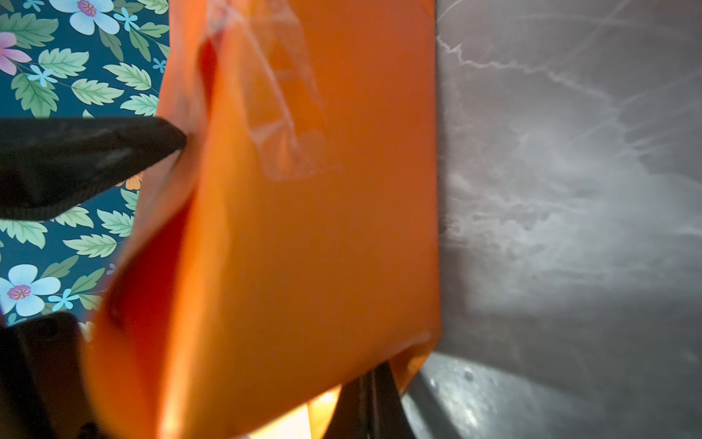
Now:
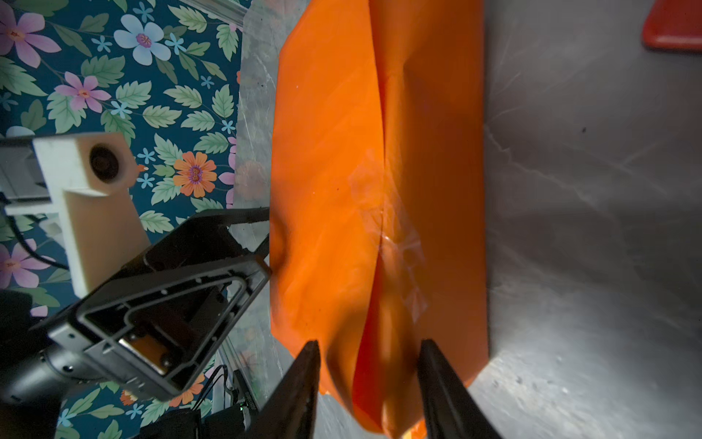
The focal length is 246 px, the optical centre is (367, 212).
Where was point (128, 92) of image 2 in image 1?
[56, 59]
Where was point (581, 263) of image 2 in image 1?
[558, 172]
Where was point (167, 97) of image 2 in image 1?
[107, 73]
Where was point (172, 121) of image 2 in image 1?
[110, 100]
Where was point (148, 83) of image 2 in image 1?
[85, 54]
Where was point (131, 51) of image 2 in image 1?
[68, 15]
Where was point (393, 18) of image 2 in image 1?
out of view
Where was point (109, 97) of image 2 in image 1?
[28, 59]
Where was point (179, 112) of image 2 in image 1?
[120, 91]
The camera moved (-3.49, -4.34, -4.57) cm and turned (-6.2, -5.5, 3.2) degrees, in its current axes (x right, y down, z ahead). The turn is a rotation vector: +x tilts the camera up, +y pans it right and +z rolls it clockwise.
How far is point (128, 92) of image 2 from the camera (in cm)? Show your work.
Same point in image 1: (56, 59)
Lens distortion: small, but non-square pixels can throw off triangulation
Depth by eye ~ 52.6 cm
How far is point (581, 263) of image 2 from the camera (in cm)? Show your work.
Same point in image 1: (558, 172)
Lens distortion: small
Without the rotation = (558, 172) rotated by (6.2, 5.5, -3.2) degrees = (602, 127)
Shift in y = 127 - 263 = -136 px
Pixels from centre = 127 - 212 = -85 px
Depth = (focal length * move down - pixels from centre * move ahead) / shift = (246 * (-4.34) - (-85) * (-4.57)) / (-136) = (-1067.64 - 388.45) / (-136) = -1456.09 / (-136) = 10.7 cm
